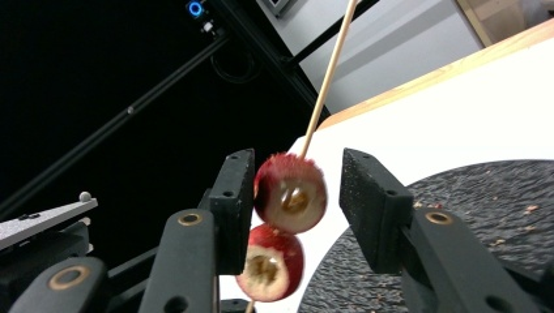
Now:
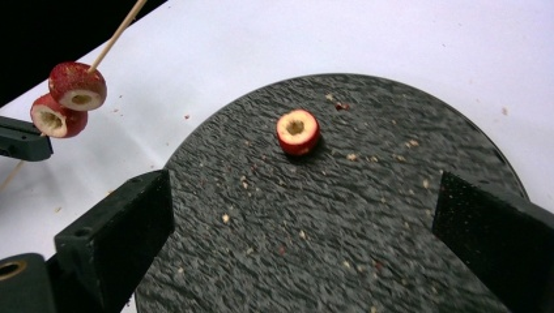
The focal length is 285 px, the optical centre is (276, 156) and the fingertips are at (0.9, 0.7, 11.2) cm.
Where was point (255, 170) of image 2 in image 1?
[381, 300]
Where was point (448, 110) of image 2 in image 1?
[542, 162]
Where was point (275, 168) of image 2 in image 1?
[399, 291]
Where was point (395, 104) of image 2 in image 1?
[485, 183]
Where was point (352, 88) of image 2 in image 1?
[434, 188]
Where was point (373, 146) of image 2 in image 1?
[489, 230]
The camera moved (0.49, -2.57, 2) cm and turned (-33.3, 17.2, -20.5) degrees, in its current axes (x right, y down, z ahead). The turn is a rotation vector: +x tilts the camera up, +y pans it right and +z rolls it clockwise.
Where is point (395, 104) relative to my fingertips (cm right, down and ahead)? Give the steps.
In image 1: (485, 183)
Lens distortion: small
With the camera's turn undone = (485, 183) rotated by (33.3, -17.2, 20.5) degrees = (390, 72)
Shift in y = 72 − 104 = -32 px
Pixels from centre = 72 − 156 = -84 px
Depth = (focal length × move down − pixels from centre × move ahead) ÷ shift = (285 × (-2.57) − (-84) × 2) ÷ (-32) = (-732.45 − (-168)) ÷ (-32) = -564.45 ÷ (-32) = 17.6 cm
Right of the camera = (x − centre x) × depth ÷ focal length = (395 − 276) × 17.6 ÷ 285 = 7.3 cm
Down from the camera = (y − centre y) × depth ÷ focal length = (104 − 156) × 17.6 ÷ 285 = -3.2 cm
Offset = (right, down, depth) − fingertips = (7.3, -3.2, 17.6) − (0.9, 0.7, 11.2) = (6.4, -3.9, 6.4) cm
Between the fingers? no
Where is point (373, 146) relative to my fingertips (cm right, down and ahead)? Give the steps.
In image 1: (489, 230)
Lens distortion: small
With the camera's turn undone = (489, 230) rotated by (33.3, -17.2, 20.5) degrees = (369, 109)
Shift in y = 109 − 146 = -37 px
Pixels from centre = 109 − 156 = -47 px
Depth = (focal length × move down − pixels from centre × move ahead) ÷ shift = (285 × (-2.57) − (-47) × 2) ÷ (-37) = (-732.45 − (-94)) ÷ (-37) = -638.45 ÷ (-37) = 17.3 cm
Right of the camera = (x − centre x) × depth ÷ focal length = (373 − 276) × 17.3 ÷ 285 = 5.9 cm
Down from the camera = (y − centre y) × depth ÷ focal length = (146 − 156) × 17.3 ÷ 285 = -0.6 cm
Offset = (right, down, depth) − fingertips = (5.9, -0.6, 17.3) − (0.9, 0.7, 11.2) = (5.0, -1.3, 6.1) cm
Between the fingers? no
